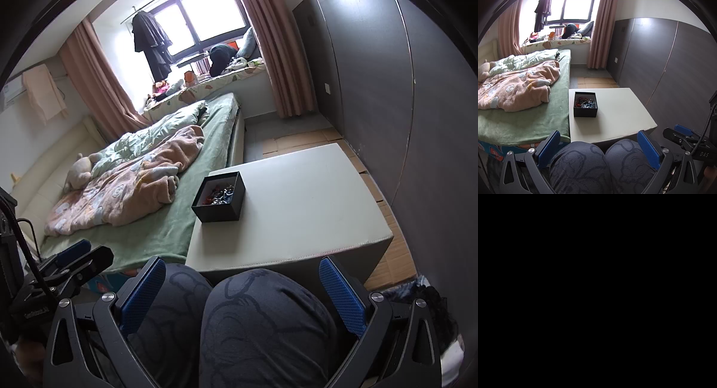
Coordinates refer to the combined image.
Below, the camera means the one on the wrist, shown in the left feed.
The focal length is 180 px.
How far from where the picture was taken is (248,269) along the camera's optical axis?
33.4 centimetres

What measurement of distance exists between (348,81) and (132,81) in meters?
2.410

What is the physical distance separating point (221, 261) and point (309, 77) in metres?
1.865

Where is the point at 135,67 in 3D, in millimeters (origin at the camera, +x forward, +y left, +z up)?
(1656, 1460, 1897)

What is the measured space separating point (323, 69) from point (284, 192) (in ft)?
4.411

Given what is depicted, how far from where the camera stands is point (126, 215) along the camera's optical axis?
0.552 metres

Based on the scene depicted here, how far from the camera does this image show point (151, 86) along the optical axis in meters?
2.064

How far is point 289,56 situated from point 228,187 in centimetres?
160.1

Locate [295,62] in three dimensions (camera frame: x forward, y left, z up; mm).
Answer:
(1267, -501, 1327)

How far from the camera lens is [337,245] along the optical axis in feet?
0.976

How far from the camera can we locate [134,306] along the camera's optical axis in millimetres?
68

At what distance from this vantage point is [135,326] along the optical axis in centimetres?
6.4

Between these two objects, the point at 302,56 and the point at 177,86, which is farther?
the point at 177,86

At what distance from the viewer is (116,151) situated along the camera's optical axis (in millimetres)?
1337

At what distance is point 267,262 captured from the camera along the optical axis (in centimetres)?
32.7

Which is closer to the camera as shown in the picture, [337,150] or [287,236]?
[287,236]

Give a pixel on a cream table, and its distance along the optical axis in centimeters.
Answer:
(298, 209), 39.2 centimeters

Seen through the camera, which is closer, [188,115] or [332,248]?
[332,248]

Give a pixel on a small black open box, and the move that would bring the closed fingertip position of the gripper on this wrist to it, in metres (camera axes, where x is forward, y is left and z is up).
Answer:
[221, 211], offset (0.283, 0.046, 0.025)
